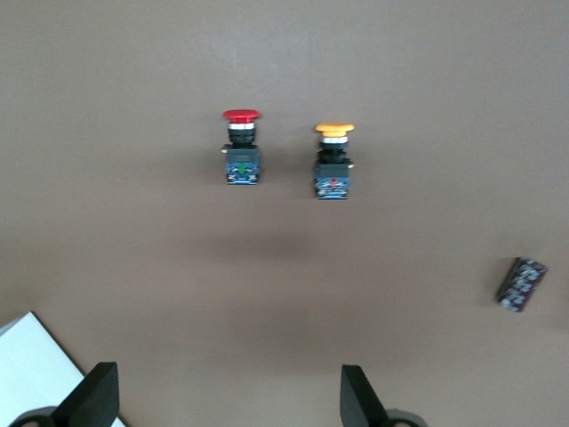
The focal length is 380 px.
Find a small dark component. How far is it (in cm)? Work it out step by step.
Position in the image: (519, 285)
Opposite edges: (507, 307), (533, 259)
Size in pixels = √((533 − 507)² + (307 − 259)²) = 55 px
Real size ≈ 6.5 cm
Distance = focal length × real size / size in pixels = 380 × 6.5 / 55 = 44.9 cm
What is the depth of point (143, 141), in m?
0.43
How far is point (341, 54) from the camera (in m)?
0.39
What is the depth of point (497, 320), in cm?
49.0
